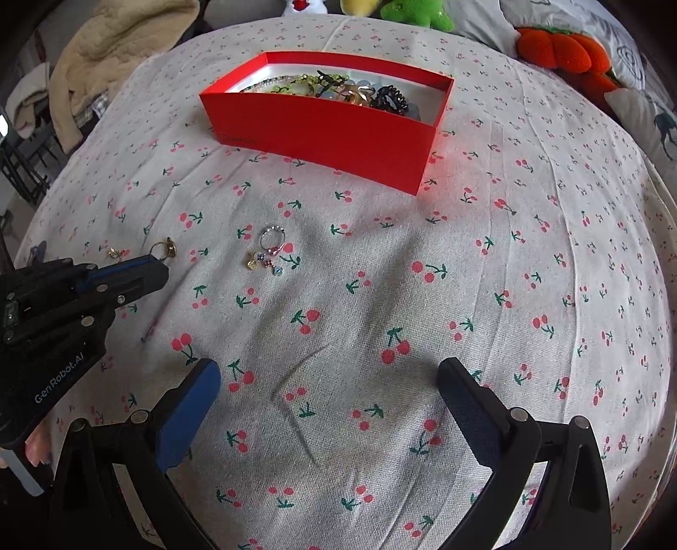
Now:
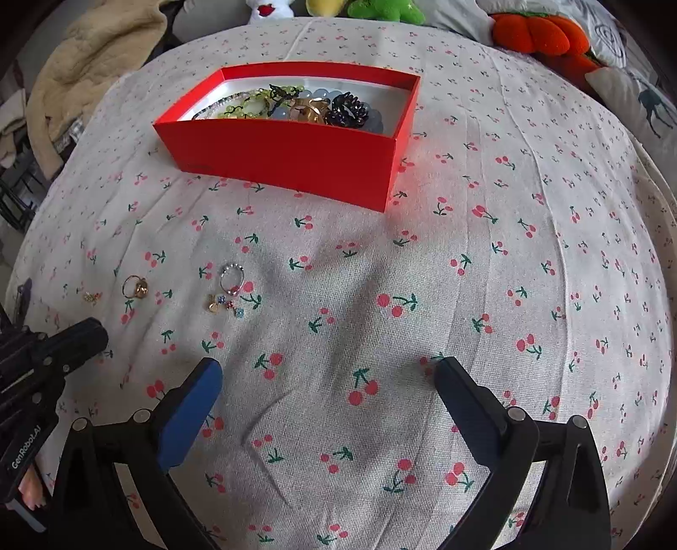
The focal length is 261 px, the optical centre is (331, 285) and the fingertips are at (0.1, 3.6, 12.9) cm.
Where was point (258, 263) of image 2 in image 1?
[299, 227]
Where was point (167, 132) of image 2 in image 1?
[212, 102]
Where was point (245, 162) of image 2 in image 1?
[290, 137]
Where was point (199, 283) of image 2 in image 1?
[237, 243]
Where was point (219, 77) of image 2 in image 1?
[262, 60]
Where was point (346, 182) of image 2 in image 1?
[385, 163]
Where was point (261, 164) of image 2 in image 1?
[305, 140]
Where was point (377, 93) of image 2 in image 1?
[414, 90]
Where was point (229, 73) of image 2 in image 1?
[272, 57]
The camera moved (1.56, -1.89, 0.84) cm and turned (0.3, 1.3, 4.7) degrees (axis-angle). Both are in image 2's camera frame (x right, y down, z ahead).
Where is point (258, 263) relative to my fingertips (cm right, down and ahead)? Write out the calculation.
In image 1: (299, 227)
Lens distortion: small
Without the rotation = (299, 227) rotated by (-0.3, -1.3, -4.7) degrees = (288, 231)
Parallax in y = 231 - 263 = -32 px
Pixels from centre = 231 - 285 = -54 px
Depth = (focal length * move down - pixels from centre * move ahead) / parallax = (261 * (-1.89) - (-54) * 0.84) / (-32) = (-493.29 - (-45.36)) / (-32) = -447.93 / (-32) = 14.0 cm
Right of the camera = (x - centre x) * depth / focal length = (258 - 331) * 14.0 / 261 = -3.9 cm
Down from the camera = (y - centre y) * depth / focal length = (263 - 285) * 14.0 / 261 = -1.2 cm
From the fingertips = (right, down, depth) - fingertips = (-3.9, -1.2, 14.0) - (0.1, 3.6, 12.9) = (-4.0, -4.8, 1.1) cm
Would the fingertips close on that exact spot? no
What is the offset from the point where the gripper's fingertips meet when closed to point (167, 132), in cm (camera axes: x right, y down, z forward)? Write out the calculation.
In image 1: (212, 102)
Lens distortion: too large to triangulate
Depth by eye ~ 14.0 cm
Right of the camera ~ -12.2 cm
Down from the camera ~ -11.4 cm
From the fingertips = (right, down, depth) - fingertips = (-12.2, -11.4, 14.0) - (0.1, 3.6, 12.9) = (-12.3, -15.0, 1.1) cm
Would the fingertips close on that exact spot? no
